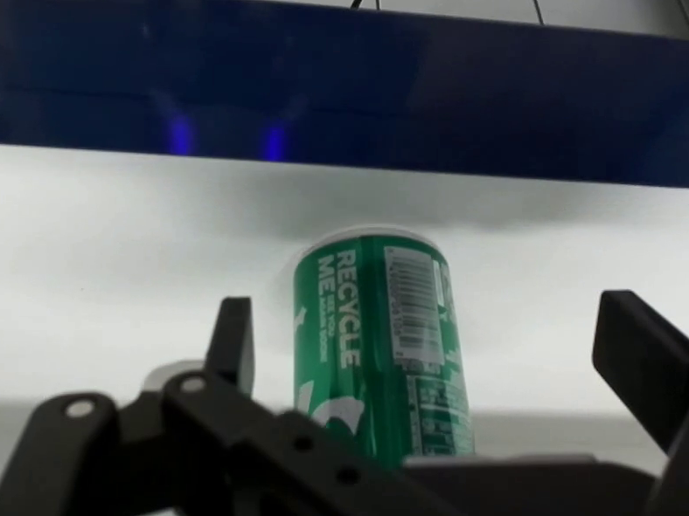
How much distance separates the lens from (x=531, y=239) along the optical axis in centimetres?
23.6

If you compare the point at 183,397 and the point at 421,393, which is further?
the point at 421,393

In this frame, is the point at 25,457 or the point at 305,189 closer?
the point at 25,457

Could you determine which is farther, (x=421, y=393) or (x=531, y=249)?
(x=531, y=249)

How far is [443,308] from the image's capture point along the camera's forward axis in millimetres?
222

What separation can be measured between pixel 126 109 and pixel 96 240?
0.184ft

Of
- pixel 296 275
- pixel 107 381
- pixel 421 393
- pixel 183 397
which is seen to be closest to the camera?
pixel 183 397

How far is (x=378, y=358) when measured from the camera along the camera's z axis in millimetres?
201

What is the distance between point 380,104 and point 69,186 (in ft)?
0.340

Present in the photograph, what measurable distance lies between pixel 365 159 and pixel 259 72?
48 mm

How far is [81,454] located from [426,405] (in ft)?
0.402

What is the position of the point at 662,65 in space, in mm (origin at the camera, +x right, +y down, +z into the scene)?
(118, -72, 245)

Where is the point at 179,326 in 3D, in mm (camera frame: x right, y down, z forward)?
(-76, 32, 291)

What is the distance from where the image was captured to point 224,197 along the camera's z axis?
0.206 m

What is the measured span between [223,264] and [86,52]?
89 millimetres

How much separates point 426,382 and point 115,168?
116 millimetres

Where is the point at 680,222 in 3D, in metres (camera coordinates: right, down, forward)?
(0.117, -0.013, 0.231)

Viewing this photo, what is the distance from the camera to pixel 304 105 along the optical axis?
8.06 inches

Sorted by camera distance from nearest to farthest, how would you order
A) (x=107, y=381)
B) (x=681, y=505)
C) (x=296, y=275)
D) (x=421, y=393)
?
(x=681, y=505) → (x=421, y=393) → (x=296, y=275) → (x=107, y=381)

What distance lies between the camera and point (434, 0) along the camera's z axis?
77.7cm

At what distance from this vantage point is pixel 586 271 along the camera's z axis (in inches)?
10.18

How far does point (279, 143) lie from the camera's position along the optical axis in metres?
0.195

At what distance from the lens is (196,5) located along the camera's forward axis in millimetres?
220
